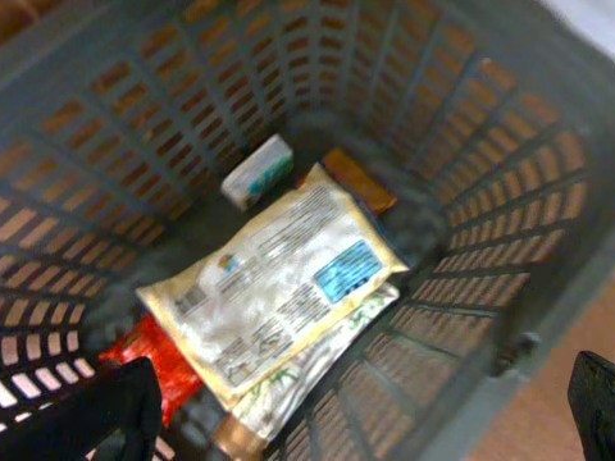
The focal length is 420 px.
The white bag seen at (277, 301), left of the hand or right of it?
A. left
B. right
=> A. left
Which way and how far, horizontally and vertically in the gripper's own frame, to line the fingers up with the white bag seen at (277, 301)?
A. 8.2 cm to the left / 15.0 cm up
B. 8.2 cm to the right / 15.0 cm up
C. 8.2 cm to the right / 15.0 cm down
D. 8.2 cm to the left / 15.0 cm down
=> D. 8.2 cm to the left / 15.0 cm down
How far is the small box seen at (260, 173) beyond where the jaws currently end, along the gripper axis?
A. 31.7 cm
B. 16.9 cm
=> A. 31.7 cm
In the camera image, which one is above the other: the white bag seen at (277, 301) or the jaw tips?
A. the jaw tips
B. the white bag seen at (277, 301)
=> B. the white bag seen at (277, 301)
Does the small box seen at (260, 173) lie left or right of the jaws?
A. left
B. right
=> A. left
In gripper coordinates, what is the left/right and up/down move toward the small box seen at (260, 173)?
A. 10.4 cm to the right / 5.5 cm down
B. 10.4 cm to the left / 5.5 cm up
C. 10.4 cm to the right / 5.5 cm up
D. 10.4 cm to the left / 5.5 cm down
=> D. 10.4 cm to the left / 5.5 cm down
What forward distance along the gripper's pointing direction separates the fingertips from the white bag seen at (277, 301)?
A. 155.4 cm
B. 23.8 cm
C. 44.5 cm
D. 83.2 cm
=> B. 23.8 cm
